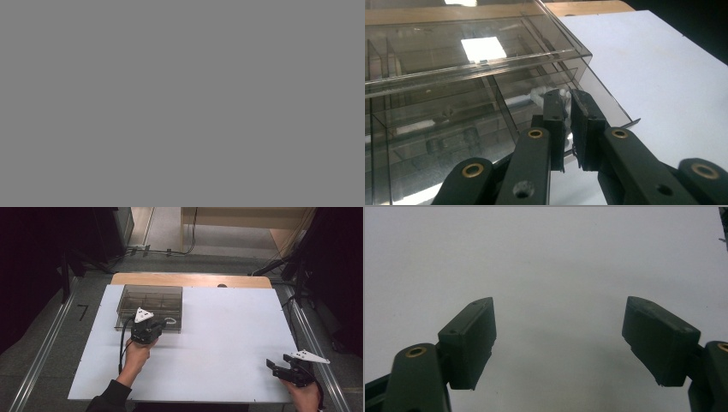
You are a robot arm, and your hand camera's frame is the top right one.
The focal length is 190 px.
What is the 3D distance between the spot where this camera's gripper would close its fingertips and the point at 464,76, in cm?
6.3

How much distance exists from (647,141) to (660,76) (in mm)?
162

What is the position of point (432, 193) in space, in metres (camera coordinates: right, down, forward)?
(-0.096, 0.079, 0.157)

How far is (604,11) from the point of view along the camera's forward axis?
51.8cm

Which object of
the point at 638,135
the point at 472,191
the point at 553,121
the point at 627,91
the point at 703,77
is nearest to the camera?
the point at 472,191

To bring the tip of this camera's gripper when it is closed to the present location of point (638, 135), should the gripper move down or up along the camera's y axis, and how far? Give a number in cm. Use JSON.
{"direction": "down", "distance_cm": 3.8}

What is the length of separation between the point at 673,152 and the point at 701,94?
0.17 metres

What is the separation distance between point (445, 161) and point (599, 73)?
25.3cm

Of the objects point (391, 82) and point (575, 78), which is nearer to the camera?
point (391, 82)

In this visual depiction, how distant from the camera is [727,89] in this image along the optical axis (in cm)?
36.5

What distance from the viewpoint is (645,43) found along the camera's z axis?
408 millimetres

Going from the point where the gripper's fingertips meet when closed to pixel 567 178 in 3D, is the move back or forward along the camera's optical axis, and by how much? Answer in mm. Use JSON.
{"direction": "forward", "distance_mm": 78}

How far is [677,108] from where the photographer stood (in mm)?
301

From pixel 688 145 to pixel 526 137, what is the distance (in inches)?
11.13

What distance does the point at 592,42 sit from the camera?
0.37m

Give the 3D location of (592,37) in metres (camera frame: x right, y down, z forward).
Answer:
(0.096, -0.134, 0.380)

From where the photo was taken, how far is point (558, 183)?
0.18 metres

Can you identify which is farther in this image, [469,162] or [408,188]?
[408,188]

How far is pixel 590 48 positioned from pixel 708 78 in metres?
0.25

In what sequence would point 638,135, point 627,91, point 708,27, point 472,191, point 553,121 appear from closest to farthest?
point 472,191 → point 553,121 → point 638,135 → point 627,91 → point 708,27

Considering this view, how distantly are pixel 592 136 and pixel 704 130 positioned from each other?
0.31m

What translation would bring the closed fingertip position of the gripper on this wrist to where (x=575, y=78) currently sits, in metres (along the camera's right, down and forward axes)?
(0.016, -0.028, 0.053)

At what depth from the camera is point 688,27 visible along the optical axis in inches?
34.91

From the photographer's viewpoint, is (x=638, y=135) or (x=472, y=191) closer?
(x=472, y=191)

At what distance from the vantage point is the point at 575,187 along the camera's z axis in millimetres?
186

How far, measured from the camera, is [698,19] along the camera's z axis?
84.5cm

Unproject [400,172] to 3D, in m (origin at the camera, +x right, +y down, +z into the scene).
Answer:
(-0.128, 0.062, 0.162)
